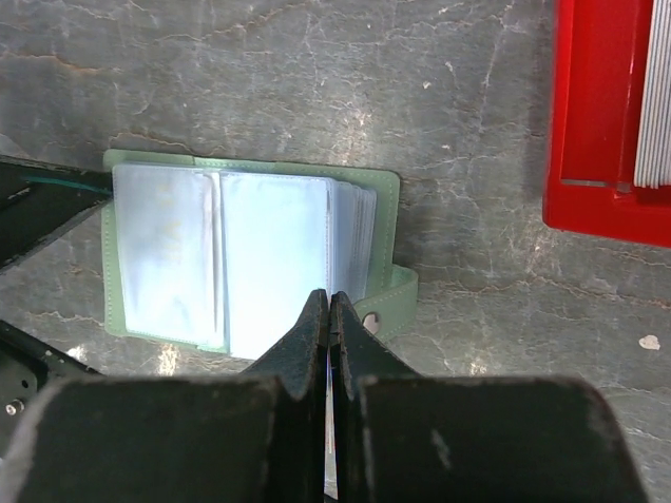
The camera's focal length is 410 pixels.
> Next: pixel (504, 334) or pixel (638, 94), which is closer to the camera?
pixel (638, 94)
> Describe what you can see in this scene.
A green holder with clear plastic sleeves and a snap strap lies on a dark grey, marbled surface. Part of a red, box-like object with thin pale strips inside is at the upper right. Black gripper parts show at the bottom and left.
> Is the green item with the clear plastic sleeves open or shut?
It is open, with its clear sleeves showing.
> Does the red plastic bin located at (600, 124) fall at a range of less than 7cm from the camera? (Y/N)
N
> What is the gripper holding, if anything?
It doesn't appear to be holding anything, as its black fingertips are close together with nothing visible between them.
